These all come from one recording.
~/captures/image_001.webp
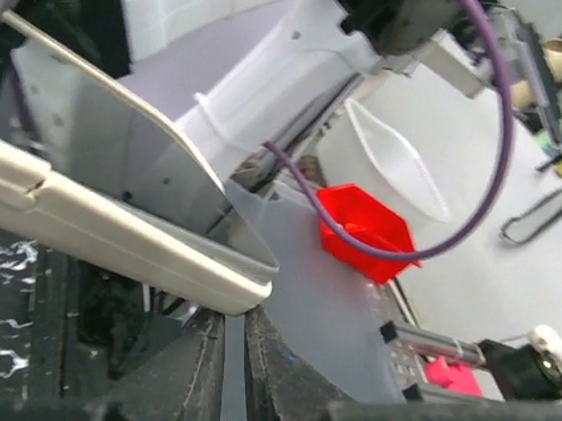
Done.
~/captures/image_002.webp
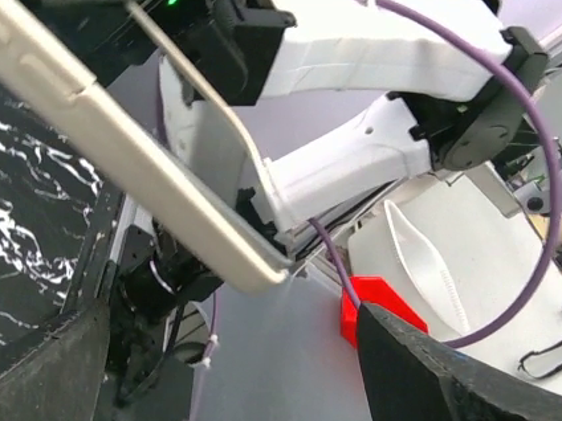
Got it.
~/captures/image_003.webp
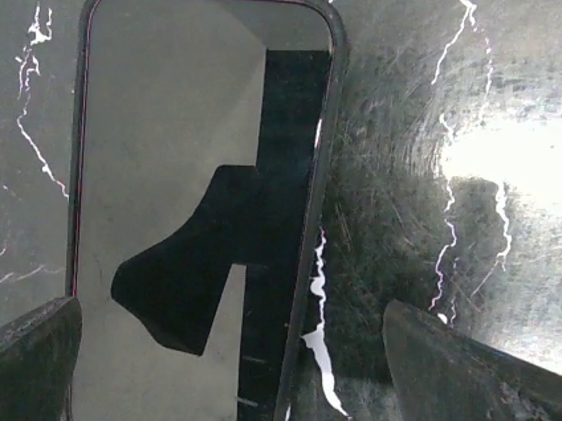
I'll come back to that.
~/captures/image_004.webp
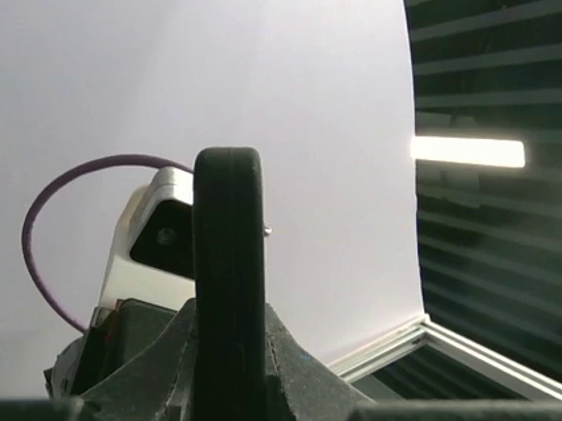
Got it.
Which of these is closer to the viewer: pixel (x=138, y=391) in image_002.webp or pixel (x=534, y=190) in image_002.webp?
That's pixel (x=138, y=391) in image_002.webp.

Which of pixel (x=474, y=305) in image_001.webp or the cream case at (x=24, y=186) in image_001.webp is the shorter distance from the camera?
Pretty sure it's the cream case at (x=24, y=186) in image_001.webp.

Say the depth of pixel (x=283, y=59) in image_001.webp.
Estimated at 15.5 inches.

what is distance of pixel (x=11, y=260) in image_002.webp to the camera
18.0 inches.

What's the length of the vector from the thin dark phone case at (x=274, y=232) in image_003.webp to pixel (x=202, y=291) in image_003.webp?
Somewhere around 1.2 inches.

